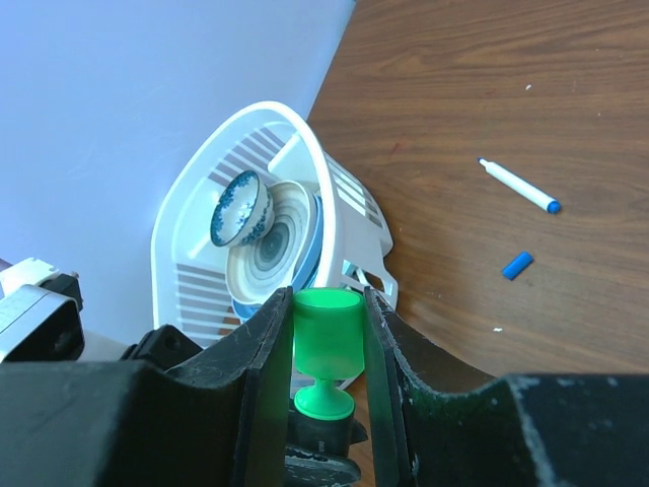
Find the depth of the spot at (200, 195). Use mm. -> 649
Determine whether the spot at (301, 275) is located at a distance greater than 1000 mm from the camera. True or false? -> False
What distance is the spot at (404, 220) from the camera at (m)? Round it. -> 0.51
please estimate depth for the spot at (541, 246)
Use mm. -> 385
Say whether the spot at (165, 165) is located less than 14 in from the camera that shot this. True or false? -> False
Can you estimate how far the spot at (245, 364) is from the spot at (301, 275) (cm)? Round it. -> 40
